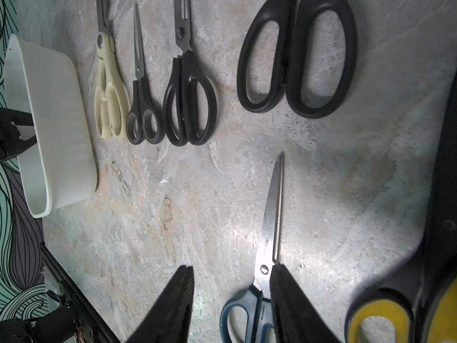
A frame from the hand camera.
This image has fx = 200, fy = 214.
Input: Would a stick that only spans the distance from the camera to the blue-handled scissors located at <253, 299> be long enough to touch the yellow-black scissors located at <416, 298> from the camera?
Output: yes
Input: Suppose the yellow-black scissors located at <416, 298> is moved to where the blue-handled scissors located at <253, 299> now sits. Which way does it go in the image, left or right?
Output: left
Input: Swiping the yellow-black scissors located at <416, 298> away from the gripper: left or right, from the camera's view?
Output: right
